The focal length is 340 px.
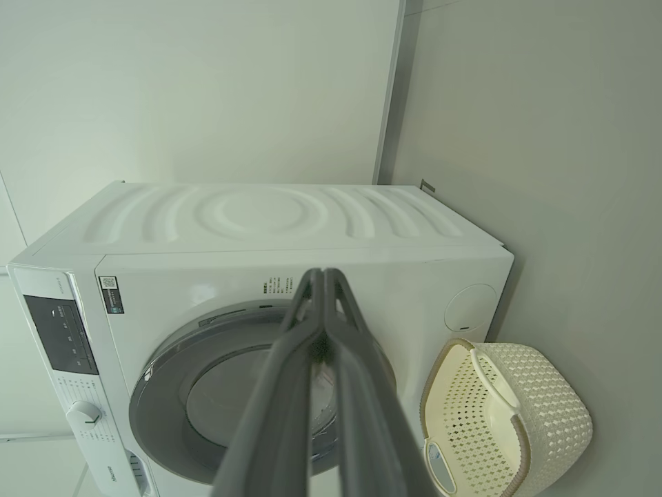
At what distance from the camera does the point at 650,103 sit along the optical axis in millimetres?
443

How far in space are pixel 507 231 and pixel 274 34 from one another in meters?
0.733

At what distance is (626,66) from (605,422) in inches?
18.84

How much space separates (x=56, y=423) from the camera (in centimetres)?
122.7

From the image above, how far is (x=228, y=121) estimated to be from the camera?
3.111 ft

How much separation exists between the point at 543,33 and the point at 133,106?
91.7 centimetres

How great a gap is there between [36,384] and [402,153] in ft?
5.115

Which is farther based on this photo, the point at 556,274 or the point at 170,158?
the point at 170,158

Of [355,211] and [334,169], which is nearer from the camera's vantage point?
[355,211]

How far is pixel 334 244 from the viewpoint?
59.1 cm

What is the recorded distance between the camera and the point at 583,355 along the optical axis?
0.497 meters

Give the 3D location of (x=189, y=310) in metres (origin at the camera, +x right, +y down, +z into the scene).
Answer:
(-0.216, 0.095, 0.504)

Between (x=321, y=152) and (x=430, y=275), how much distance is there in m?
0.607

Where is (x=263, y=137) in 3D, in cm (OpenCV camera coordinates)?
(-19.3, -31.5, 98.6)

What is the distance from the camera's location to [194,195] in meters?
0.730

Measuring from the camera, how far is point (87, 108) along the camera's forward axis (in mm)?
851

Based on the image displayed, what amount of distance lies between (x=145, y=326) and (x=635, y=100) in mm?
739

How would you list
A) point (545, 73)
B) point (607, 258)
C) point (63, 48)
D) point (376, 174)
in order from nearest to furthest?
point (607, 258) → point (545, 73) → point (63, 48) → point (376, 174)

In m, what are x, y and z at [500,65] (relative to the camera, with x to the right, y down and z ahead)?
(0.345, -0.373, 0.737)

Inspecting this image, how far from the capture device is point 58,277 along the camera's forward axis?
1.399ft

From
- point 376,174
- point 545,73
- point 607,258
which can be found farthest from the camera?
point 376,174

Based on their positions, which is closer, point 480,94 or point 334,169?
point 480,94

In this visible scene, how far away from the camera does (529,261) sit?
618 mm
